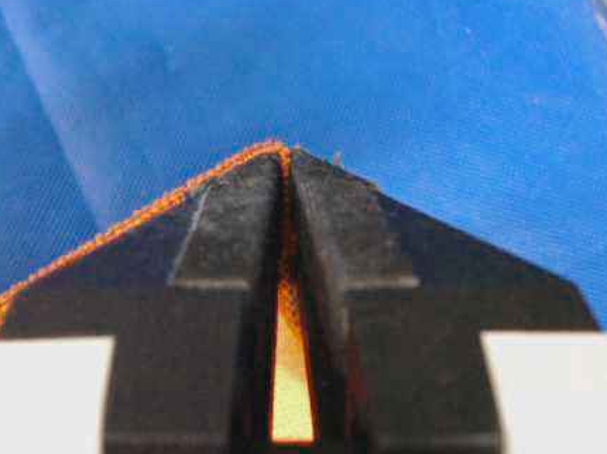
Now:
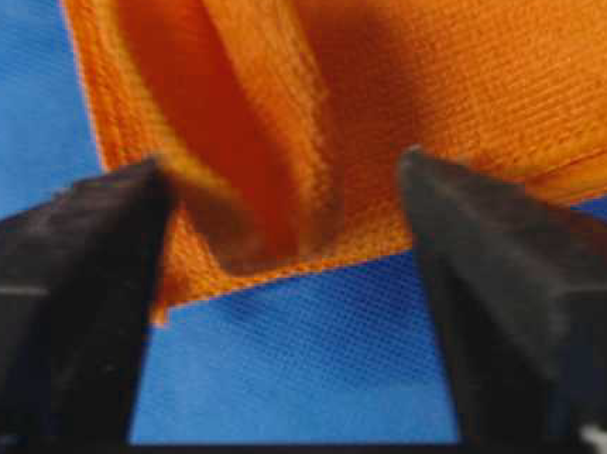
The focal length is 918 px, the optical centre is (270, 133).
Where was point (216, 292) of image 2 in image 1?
out of view
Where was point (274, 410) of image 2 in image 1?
out of view
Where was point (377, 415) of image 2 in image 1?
out of view
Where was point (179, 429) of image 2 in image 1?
out of view
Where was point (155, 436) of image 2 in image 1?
out of view
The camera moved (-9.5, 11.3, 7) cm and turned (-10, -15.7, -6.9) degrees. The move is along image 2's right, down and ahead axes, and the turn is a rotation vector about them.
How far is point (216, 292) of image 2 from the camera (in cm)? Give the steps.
Match in image 1: out of view, so can't triangulate
Estimated depth ≈ 19.3 cm
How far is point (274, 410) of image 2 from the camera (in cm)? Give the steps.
Match in image 1: out of view, so can't triangulate
Estimated depth ≈ 20.3 cm
